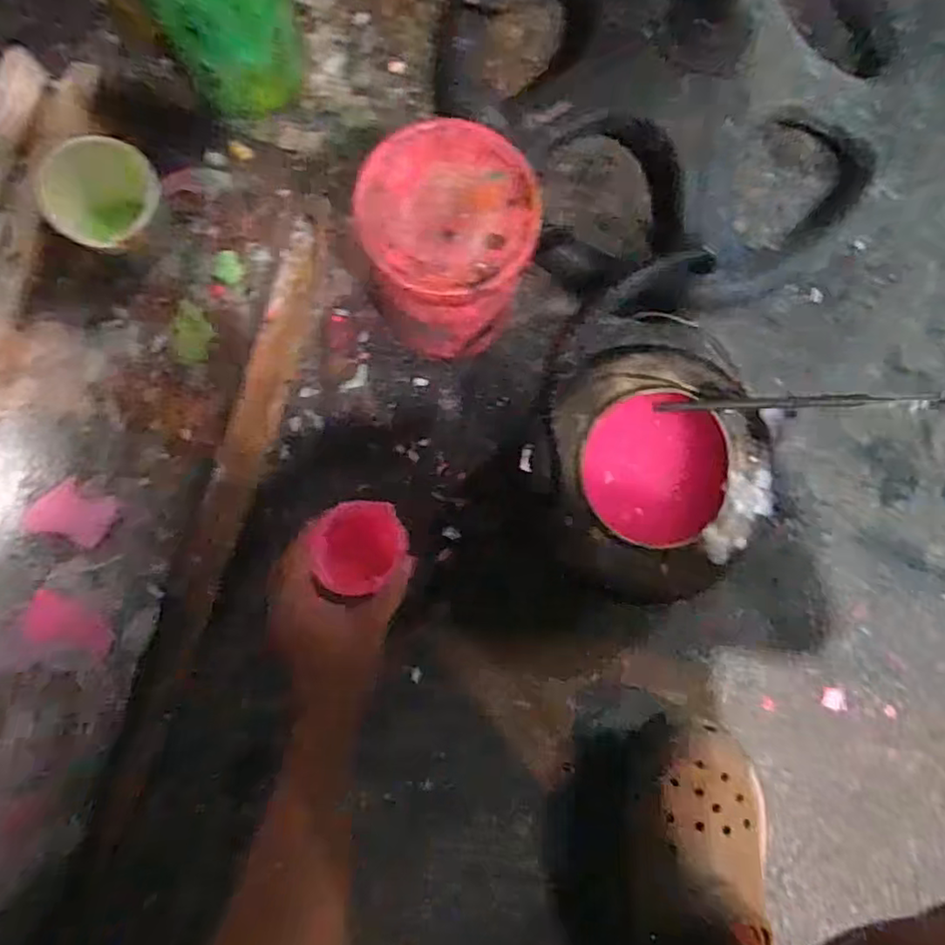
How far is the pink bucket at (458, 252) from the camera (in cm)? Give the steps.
Edges: (446, 117), (446, 358)
Actual span: about 20.5 cm
Span in the image = 358 - 117 = 241 px
Focal length: about 640 px
Depth = focal length * actual span / span in the image = 640 * 20.5 / 241 = 54.4 cm
